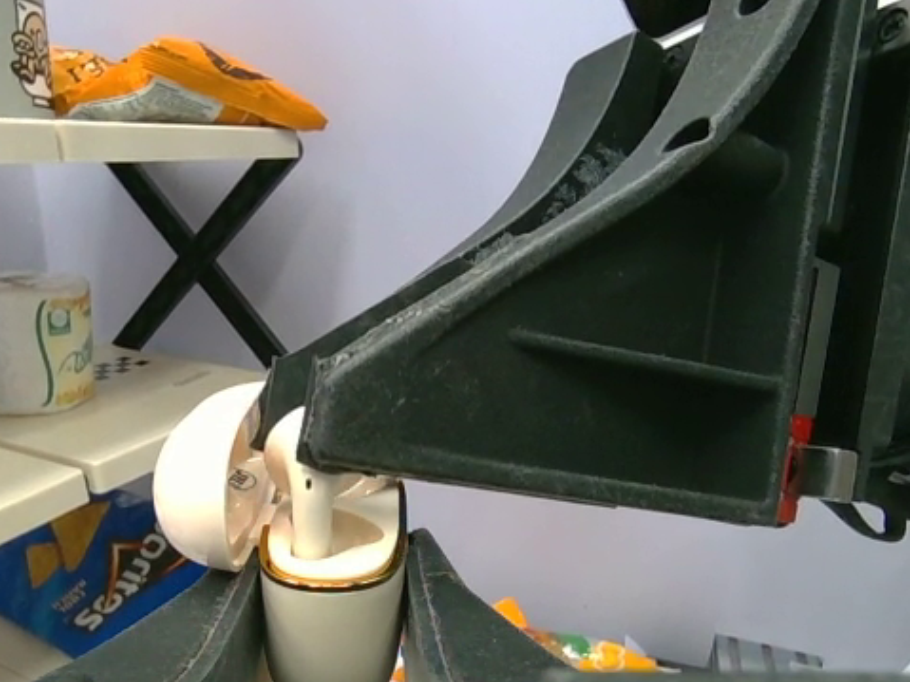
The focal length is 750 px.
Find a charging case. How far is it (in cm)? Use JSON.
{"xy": [335, 620], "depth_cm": 10.9}
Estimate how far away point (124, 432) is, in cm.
53.1
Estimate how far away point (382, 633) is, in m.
0.11
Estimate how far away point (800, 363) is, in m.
0.13
